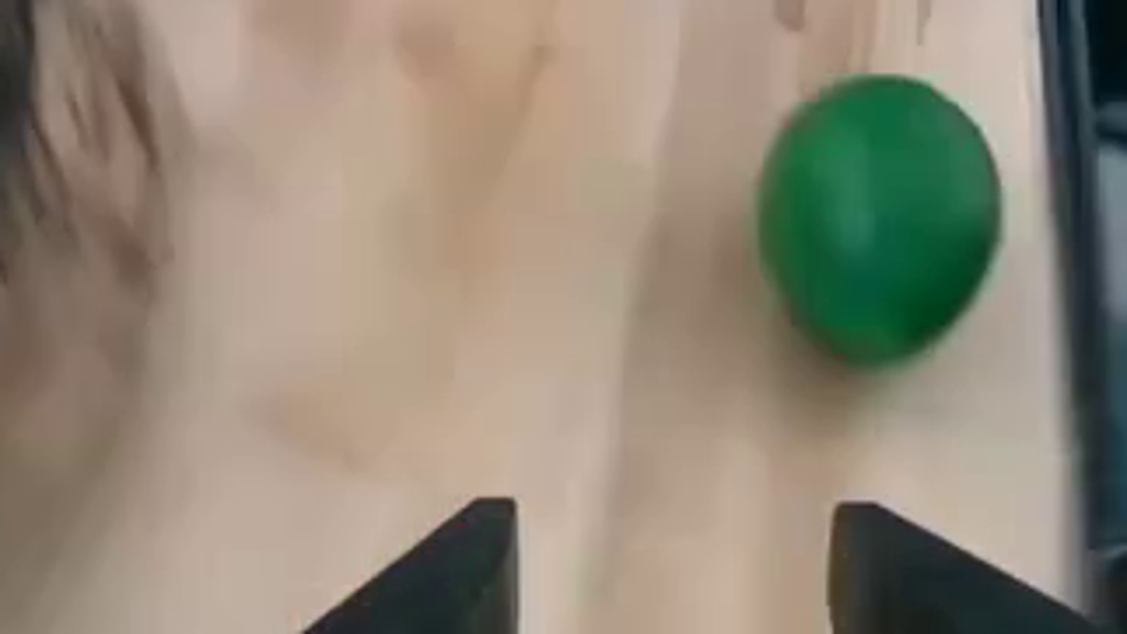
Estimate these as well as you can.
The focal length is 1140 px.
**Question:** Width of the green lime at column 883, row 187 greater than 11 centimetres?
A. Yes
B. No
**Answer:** B

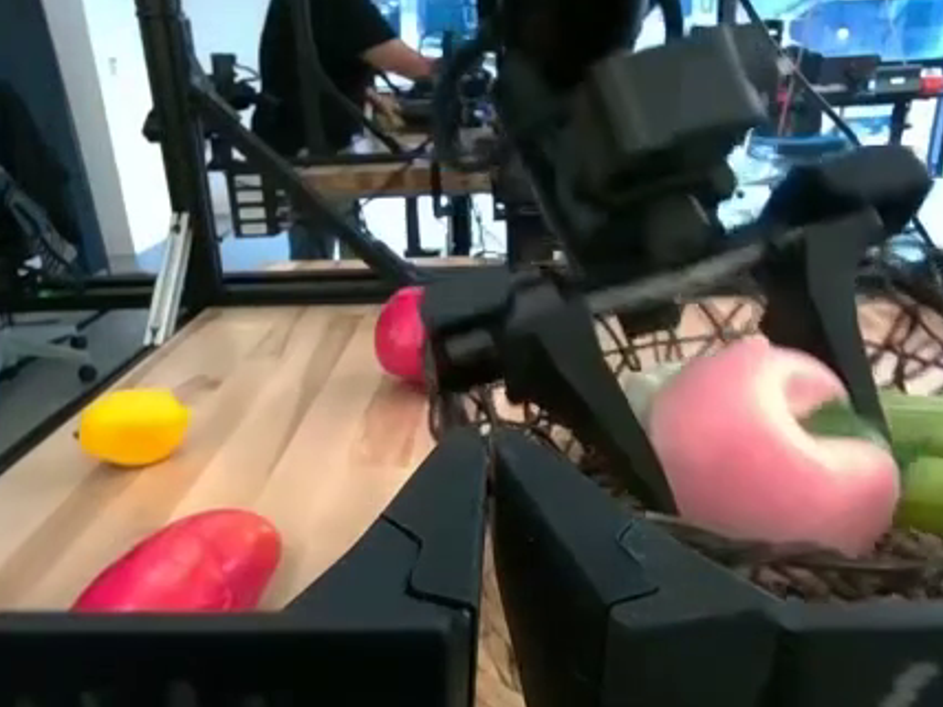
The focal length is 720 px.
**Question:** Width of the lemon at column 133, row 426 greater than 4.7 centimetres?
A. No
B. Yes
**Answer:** B

